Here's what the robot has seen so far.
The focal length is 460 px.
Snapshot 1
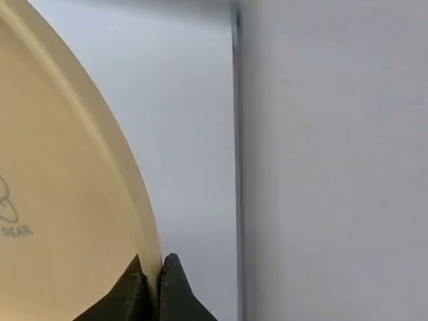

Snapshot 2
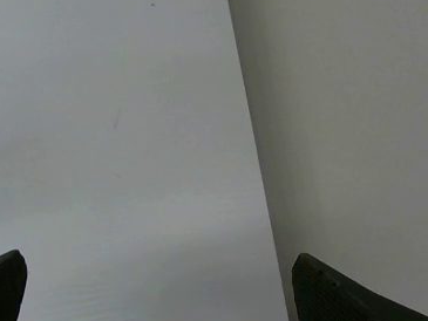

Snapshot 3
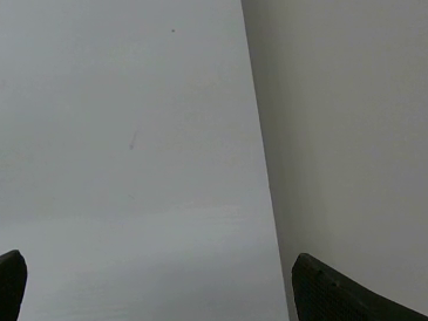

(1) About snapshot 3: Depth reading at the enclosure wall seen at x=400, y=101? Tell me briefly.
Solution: I'd estimate 33.4 cm.
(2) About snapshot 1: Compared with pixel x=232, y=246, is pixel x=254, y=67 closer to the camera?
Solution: no
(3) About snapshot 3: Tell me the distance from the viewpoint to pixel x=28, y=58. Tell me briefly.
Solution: About 33.0 cm.
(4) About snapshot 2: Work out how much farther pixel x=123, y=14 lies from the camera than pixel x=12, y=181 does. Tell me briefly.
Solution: 6.3 cm farther.
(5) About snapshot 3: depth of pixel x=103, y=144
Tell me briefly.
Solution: Pixel x=103, y=144 sits about 34.2 cm away.
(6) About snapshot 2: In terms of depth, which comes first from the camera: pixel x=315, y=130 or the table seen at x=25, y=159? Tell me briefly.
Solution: It looks like the table seen at x=25, y=159 is nearer.
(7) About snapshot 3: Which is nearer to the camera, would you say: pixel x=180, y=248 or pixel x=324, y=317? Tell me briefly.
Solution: Pixel x=324, y=317.
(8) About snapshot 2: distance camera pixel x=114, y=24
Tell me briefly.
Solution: It's 36.4 cm away.
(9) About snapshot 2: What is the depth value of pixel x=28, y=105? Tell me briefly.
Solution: The depth is 32.2 cm.
